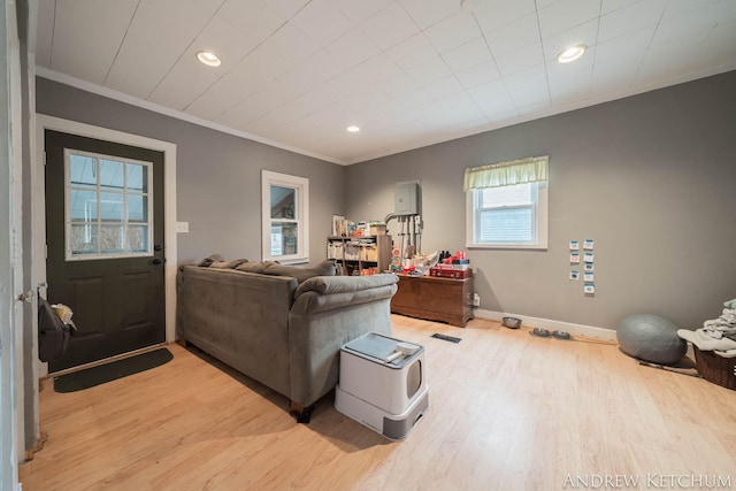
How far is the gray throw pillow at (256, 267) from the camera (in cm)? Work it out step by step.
Endpoints: (239, 264), (277, 263)
Real span ≈ 30.9 cm
Apparent span = sqrt((277 - 239)^2 + (264 - 263)^2) = 38 px
Focal length ≈ 270 px
Depth = focal length * real span / apparent span = 270 * 30.9 / 38 = 219.6 cm
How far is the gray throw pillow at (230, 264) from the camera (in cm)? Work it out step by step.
Endpoints: (209, 265), (247, 262)
Real span ≈ 35.2 cm
Apparent span = sqrt((247 - 209)^2 + (265 - 262)^2) = 38 px
Depth = focal length * real span / apparent span = 270 * 35.2 / 38 = 250.1 cm
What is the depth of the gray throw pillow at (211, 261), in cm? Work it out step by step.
Endpoints: (197, 265), (223, 258)
Real span ≈ 28.8 cm
Apparent span = sqrt((223 - 197)^2 + (265 - 258)^2) = 27 px
Depth = focal length * real span / apparent span = 270 * 28.8 / 27 = 288.0 cm
